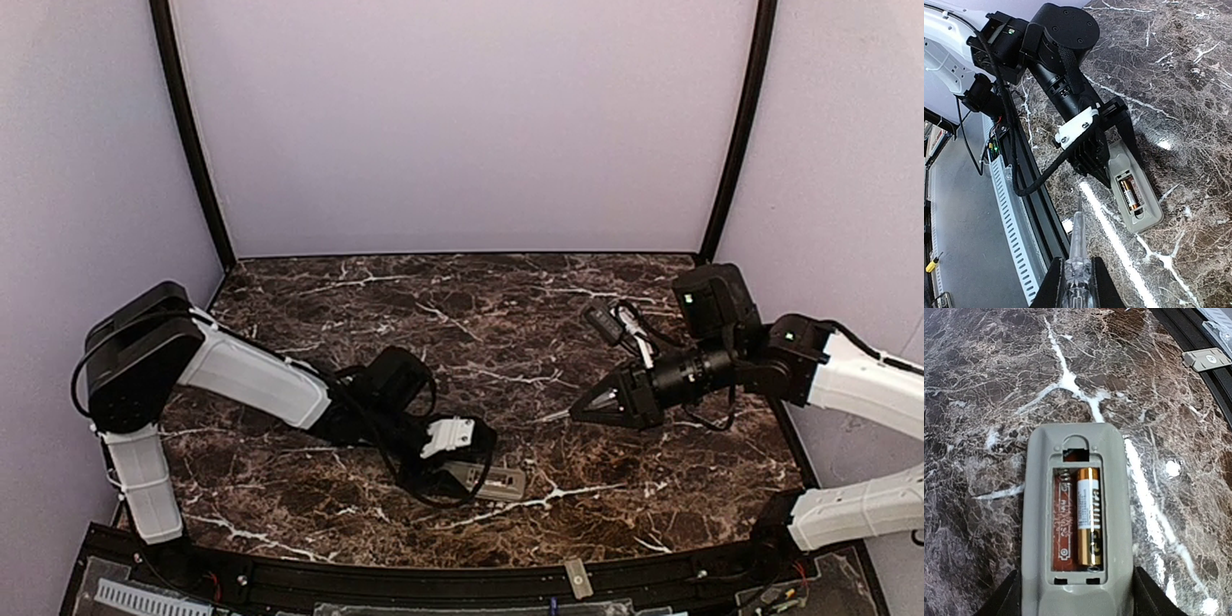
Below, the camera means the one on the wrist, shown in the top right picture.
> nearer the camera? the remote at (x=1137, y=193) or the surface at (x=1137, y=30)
The remote at (x=1137, y=193) is nearer.
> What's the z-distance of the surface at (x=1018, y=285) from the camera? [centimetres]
The camera is 33.6cm from the surface at (x=1018, y=285).
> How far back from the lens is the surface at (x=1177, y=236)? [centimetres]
24.0cm or so.
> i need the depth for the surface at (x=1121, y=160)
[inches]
Estimated at 11.8in.
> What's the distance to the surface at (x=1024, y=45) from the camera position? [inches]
The surface at (x=1024, y=45) sits about 8.6in away.
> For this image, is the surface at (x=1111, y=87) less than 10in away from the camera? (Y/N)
N.
